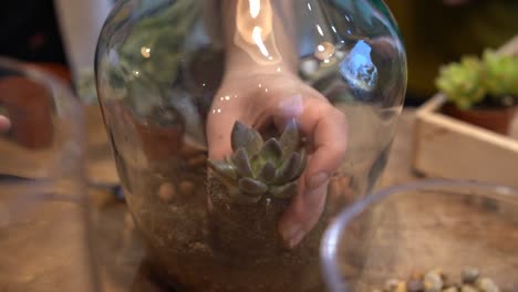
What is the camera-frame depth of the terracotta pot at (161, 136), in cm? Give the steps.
Opposite edges: (158, 106), (158, 160)
Real span across the view ≈ 3.4 cm
Span in pixels = 160 - 106 = 54 px
Focal length ≈ 590 px
Distance from the camera = focal length × real span / span in pixels = 590 × 3.4 / 54 = 37.1 cm
